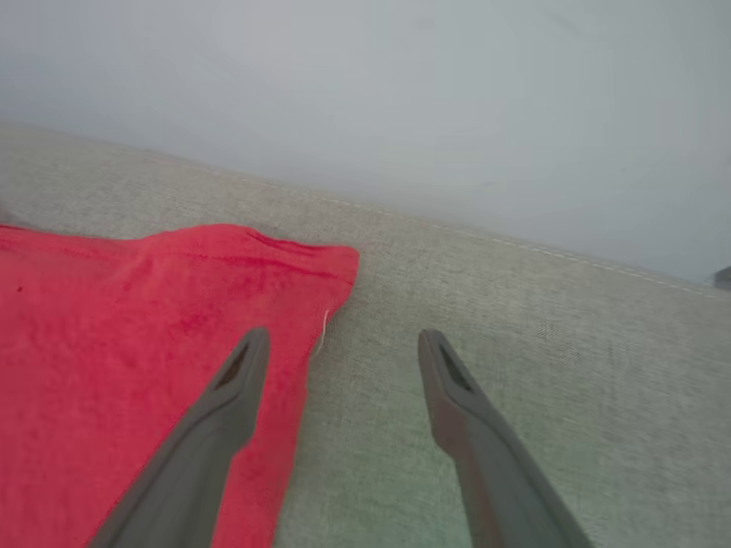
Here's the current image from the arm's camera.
(1) dist pixel (4, 284) to pixel (140, 340)?
A. 77 mm B. 42 mm
Solution: A
(2) 73 mm — is pixel (671, 434) closer than that to the camera?
A. Yes B. No
Solution: B
(3) Compute the depth of pixel (396, 495) in camera coordinates.
A. 312 mm B. 145 mm C. 67 mm
Solution: B
(4) Is pixel (701, 331) in front of pixel (140, 340), as seen from the camera?
A. No B. Yes
Solution: A
(5) If I'm looking through this camera, how far away is pixel (4, 284)?
A. 164 mm B. 81 mm
Solution: A
(6) At what distance from the camera does pixel (626, 320) appear?
A. 367 mm B. 201 mm C. 670 mm
Solution: B
(7) How far does pixel (501, 335) lie from the point of view of this shot?
A. 301 mm B. 787 mm C. 486 mm D. 186 mm
Solution: D
